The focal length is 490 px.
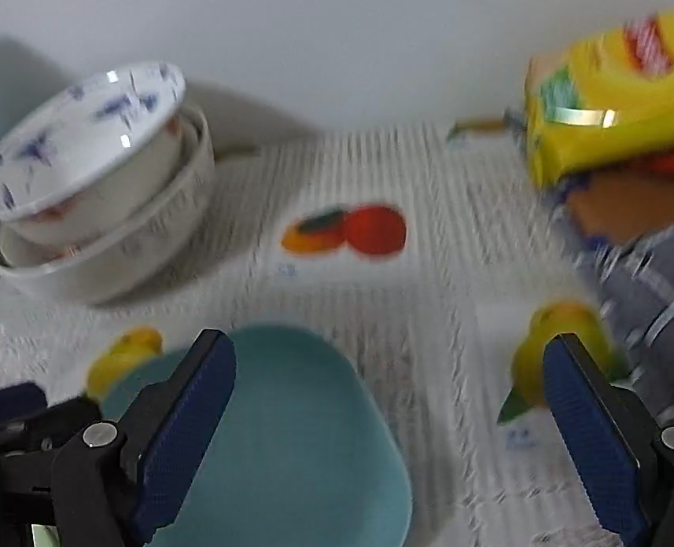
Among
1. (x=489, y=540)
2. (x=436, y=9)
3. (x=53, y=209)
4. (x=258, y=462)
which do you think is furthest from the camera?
(x=436, y=9)

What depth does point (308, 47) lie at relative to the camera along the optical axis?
35.9 cm

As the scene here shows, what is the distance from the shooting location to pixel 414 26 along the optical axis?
34.4 centimetres

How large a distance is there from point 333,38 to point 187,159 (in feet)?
0.503

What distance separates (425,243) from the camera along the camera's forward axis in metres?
0.304

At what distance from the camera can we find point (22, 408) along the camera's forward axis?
0.592ft

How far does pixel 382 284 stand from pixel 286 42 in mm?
213

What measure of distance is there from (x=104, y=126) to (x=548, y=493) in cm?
40.9

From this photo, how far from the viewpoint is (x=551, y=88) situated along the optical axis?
0.280 m

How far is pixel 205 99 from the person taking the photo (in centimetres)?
39.3

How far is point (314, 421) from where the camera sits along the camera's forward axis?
0.744 ft

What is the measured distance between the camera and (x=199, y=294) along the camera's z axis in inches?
12.10

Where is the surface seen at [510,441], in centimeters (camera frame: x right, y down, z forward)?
(8.0, 8.2, 21.2)

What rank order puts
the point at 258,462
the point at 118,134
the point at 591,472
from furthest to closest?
the point at 118,134 → the point at 258,462 → the point at 591,472

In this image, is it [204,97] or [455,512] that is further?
[204,97]

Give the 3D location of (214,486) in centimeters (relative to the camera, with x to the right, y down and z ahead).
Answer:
(-6.1, 10.4, 21.6)

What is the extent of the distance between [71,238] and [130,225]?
0.155 feet

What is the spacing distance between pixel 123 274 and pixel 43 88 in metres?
0.246

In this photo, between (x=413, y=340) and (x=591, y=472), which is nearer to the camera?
(x=591, y=472)

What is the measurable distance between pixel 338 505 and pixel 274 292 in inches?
5.46

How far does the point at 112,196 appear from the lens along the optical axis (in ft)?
0.871

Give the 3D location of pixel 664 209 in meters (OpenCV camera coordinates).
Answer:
(0.215, -0.037, 0.265)
